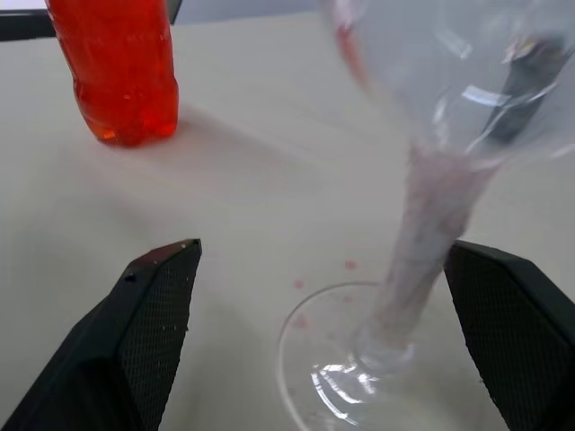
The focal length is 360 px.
> Could you estimate how much farther the surface at [331, 303] is from the camera than the surface at [356, 382]?
Approx. 2.5 cm
> farther from camera: the surface at [290, 373] or the surface at [169, 50]?
The surface at [169, 50]
> Can you tell how far the red drink at [126, 73] is from the camera?
Approx. 21.3 cm
> Checking: how far is the red drink at [126, 73] from the surface at [169, 50]?
Approx. 3.2 cm
